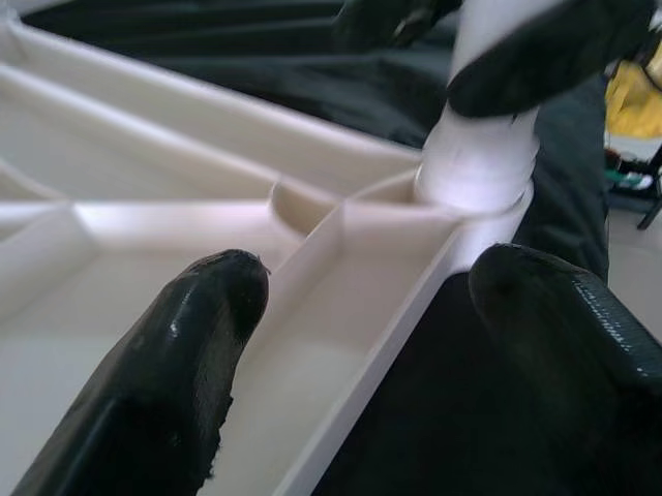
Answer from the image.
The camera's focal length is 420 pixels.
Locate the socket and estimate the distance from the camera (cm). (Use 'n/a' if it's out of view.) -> (490, 234), 22cm
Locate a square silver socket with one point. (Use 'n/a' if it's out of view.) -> n/a
